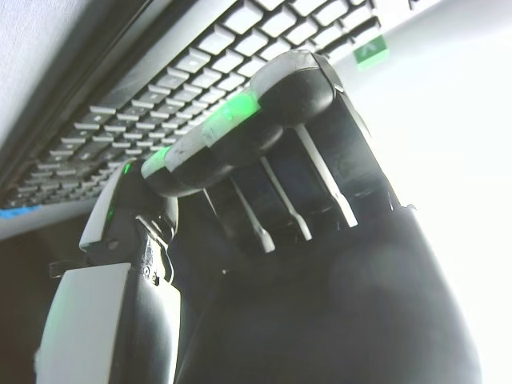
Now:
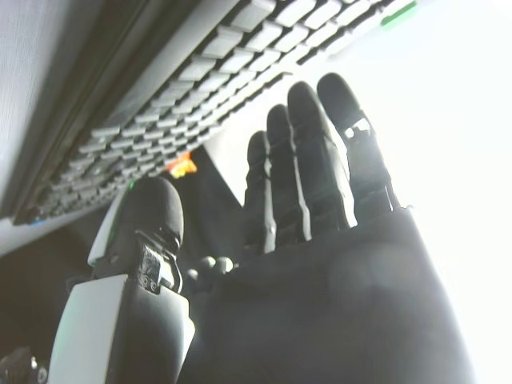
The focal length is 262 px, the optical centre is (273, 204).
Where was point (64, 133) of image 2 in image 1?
[64, 104]
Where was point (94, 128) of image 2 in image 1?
[93, 104]
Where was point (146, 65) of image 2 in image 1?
[151, 46]
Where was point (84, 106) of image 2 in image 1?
[89, 79]
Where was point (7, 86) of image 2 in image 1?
[26, 47]
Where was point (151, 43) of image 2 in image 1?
[158, 28]
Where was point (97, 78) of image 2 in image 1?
[106, 52]
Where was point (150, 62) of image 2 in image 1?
[155, 44]
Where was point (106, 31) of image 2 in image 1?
[122, 13]
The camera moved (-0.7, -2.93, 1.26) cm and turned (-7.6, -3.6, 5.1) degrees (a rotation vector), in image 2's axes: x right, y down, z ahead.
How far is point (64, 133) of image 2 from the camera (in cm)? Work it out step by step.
Match in image 1: (64, 104)
Lens distortion: small
Corrected for the turn = (64, 104) rotated by (7.6, 3.6, -5.1) degrees = (70, 87)
Disparity in y = 87 - 133 = -46 px
Pixels from centre = 87 - 204 = -117 px
Depth = (focal length * move down - pixels from centre * move ahead) / disparity = (262 * (-2.93) - (-117) * 1.26) / (-46) = (-767.66 - (-147.42)) / (-46) = -620.24 / (-46) = 13.5 cm
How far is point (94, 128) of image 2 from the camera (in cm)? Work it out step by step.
Match in image 1: (93, 104)
Lens distortion: small
Corrected for the turn = (93, 104) rotated by (7.6, 3.6, -5.1) degrees = (97, 84)
Disparity in y = 84 - 128 = -44 px
Pixels from centre = 84 - 204 = -120 px
Depth = (focal length * move down - pixels from centre * move ahead) / disparity = (262 * (-2.93) - (-120) * 1.26) / (-44) = (-767.66 - (-151.2)) / (-44) = -616.46 / (-44) = 14.0 cm
